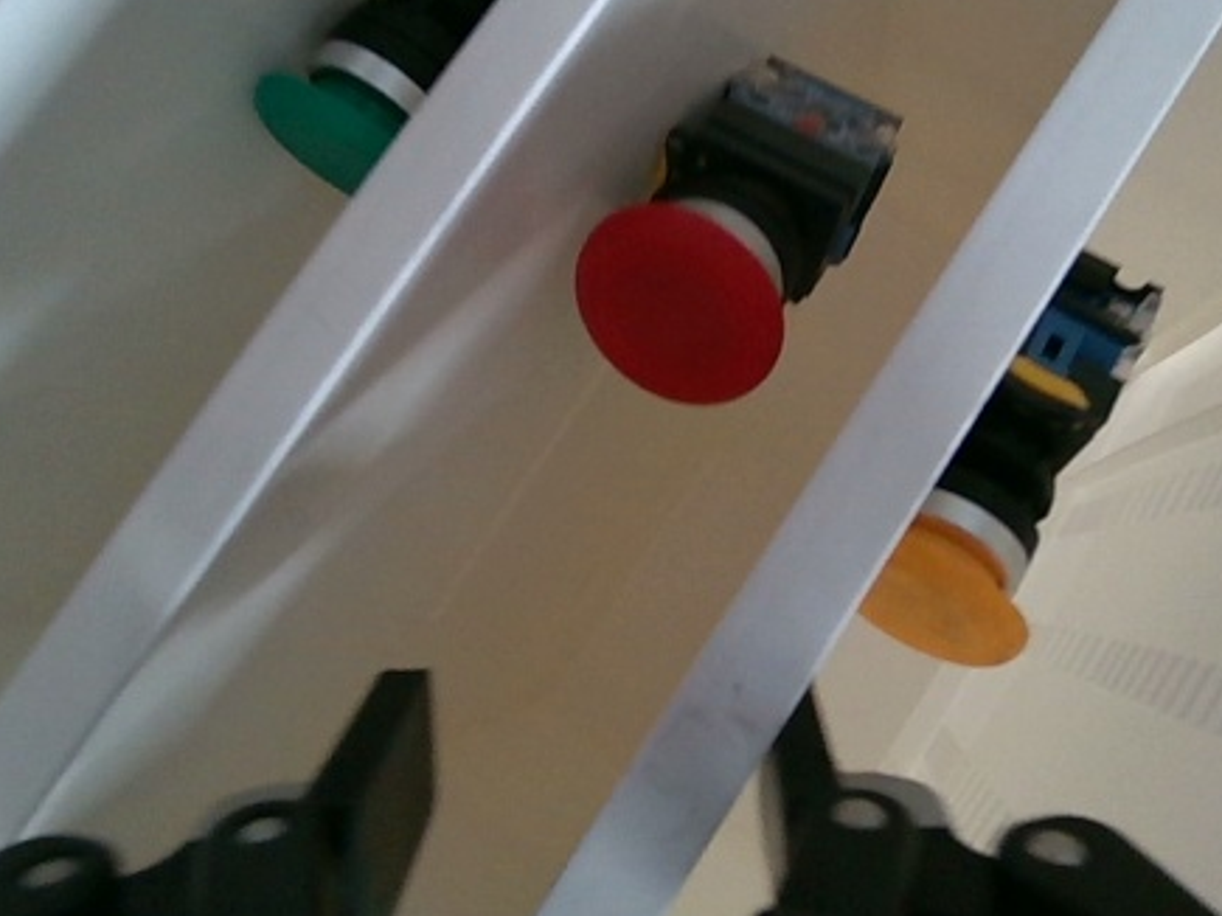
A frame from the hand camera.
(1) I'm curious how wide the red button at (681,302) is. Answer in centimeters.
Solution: Approximately 3.9cm.
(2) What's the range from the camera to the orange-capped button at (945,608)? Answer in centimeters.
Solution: Its depth is about 18.2cm.
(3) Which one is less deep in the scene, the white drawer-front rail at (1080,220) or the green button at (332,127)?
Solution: The white drawer-front rail, by the look of it.
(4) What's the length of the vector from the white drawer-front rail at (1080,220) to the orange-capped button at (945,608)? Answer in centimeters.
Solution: roughly 8.2cm
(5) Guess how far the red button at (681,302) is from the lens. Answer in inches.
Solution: I'd say 7.2in.
